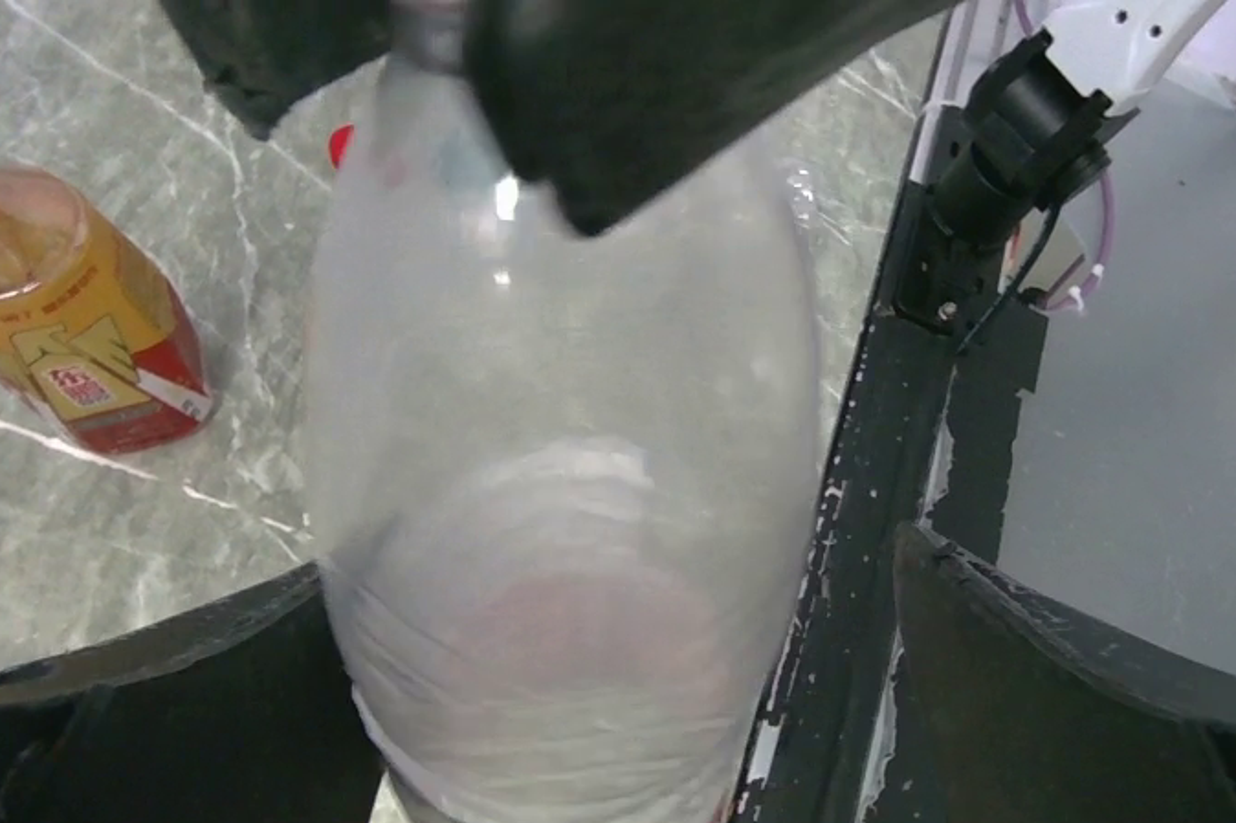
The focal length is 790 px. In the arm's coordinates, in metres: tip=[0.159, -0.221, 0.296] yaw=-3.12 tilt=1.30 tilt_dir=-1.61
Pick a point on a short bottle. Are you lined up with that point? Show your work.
Short bottle: pixel (48, 297)
Spot straight below the gripper: (570, 693)
Offset right in the image ~ -0.208 m
Offset up in the image ~ 0.121 m
Image right, in the arm's axes = (cos(yaw), sin(yaw)) = (cos(-3.12), sin(-3.12)) = (-1.000, -0.022)
Image up, in the arm's axes = (-sin(yaw), cos(yaw)) = (0.022, -1.000)
Move = offset right * image right + offset up * image up = -0.208 * (-1.000, -0.022) + 0.121 * (0.022, -1.000) = (0.211, -0.116) m
Goal = tip + move = (0.159, -0.221) + (0.211, -0.116) = (0.370, -0.337) m
Distance to move = sqrt(0.211**2 + (-0.116)**2) = 0.241 m
Lined up (within 0.02 m)? 0.241 >= 0.02, so no
